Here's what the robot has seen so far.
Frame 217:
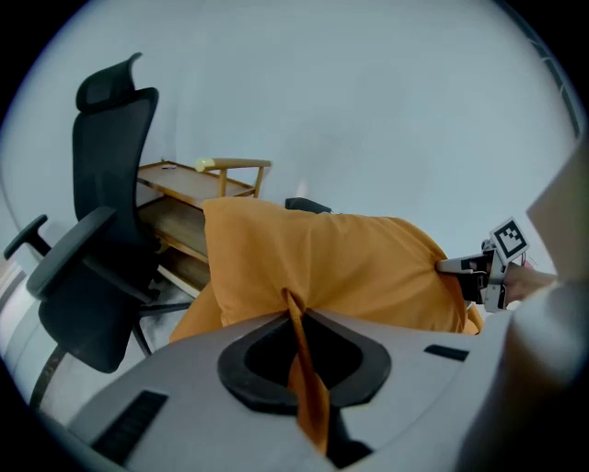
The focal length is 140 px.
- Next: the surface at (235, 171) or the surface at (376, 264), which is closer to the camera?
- That's the surface at (376, 264).
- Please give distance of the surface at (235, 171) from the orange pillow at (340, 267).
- 26.1in or so.
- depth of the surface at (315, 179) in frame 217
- 22.5in.
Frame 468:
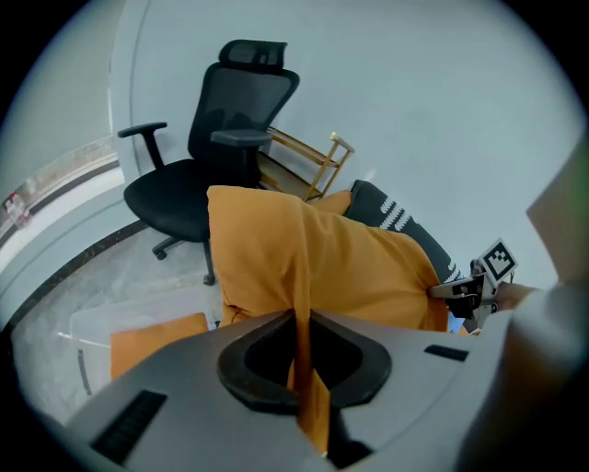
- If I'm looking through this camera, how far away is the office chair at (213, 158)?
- Looks like 23.6in.
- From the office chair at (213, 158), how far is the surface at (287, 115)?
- About 25.0in apart.
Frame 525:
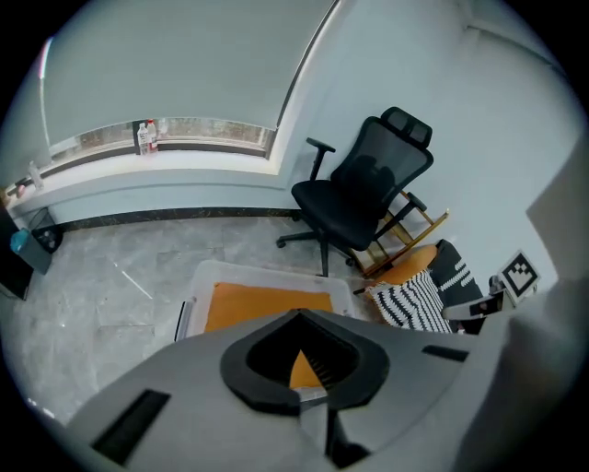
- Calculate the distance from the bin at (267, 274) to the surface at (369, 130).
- ~41.8in
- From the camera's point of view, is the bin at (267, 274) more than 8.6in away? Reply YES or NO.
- YES
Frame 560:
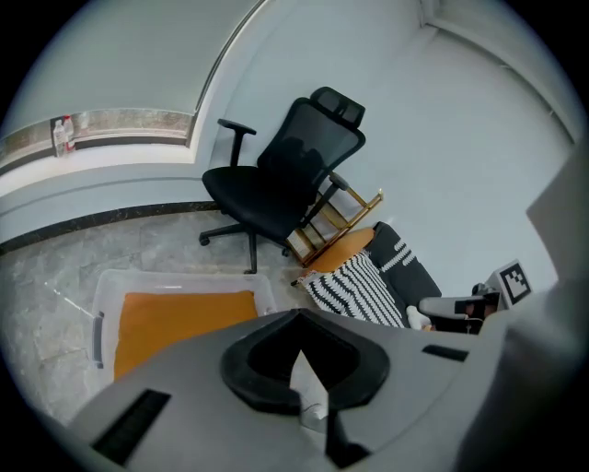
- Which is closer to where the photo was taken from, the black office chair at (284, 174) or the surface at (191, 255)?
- The surface at (191, 255), by the look of it.
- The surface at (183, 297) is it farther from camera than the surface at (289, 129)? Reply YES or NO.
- NO
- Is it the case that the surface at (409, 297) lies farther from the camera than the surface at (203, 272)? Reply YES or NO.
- YES
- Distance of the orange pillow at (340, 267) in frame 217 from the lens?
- Close to 5.3in.
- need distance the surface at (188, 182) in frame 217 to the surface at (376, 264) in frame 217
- Straight line: 23.8in.
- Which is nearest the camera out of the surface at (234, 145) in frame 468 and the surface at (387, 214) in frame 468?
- The surface at (234, 145) in frame 468, by the look of it.
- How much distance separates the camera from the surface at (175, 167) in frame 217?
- Estimated at 19.8in.
